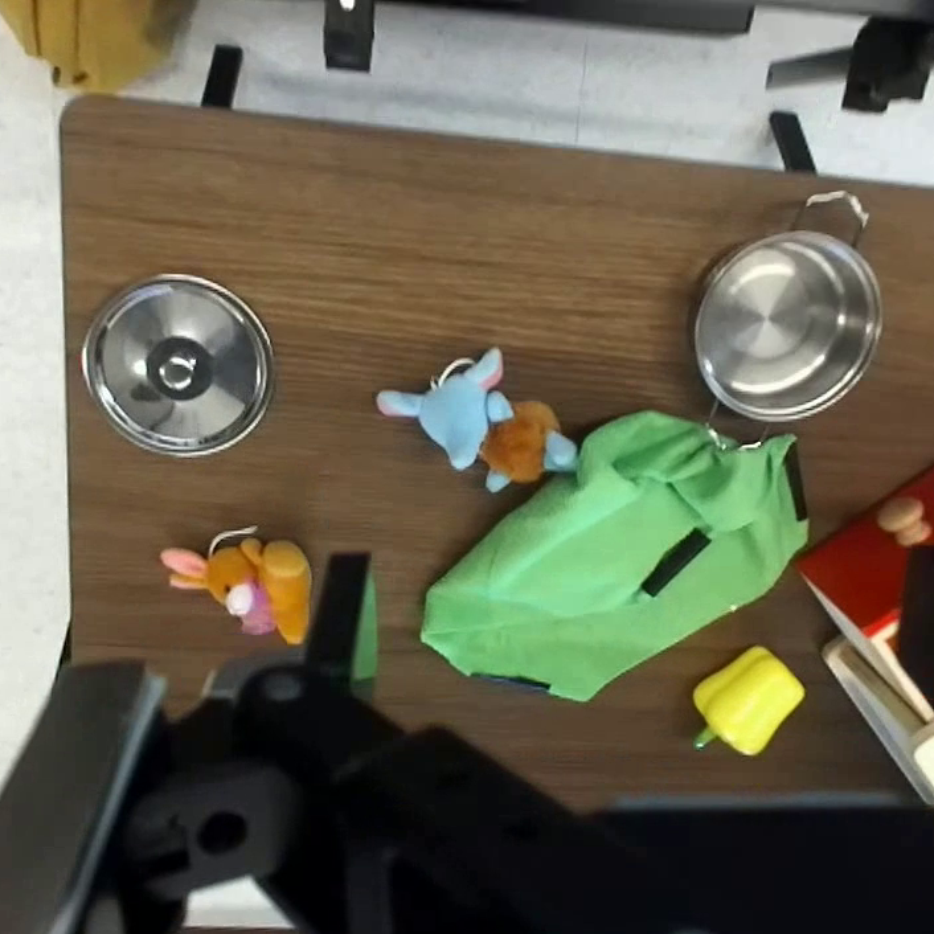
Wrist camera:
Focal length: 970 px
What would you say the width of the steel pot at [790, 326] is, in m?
Approximately 0.102 metres
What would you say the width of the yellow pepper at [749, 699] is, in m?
Approximately 0.075 metres
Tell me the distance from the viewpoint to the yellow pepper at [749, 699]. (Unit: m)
Approximately 0.599 metres
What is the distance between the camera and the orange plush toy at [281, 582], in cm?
Approximately 53.0 centimetres
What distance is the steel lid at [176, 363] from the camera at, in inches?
Approximately 20.2 inches
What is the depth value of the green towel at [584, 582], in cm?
Approximately 57.1 centimetres
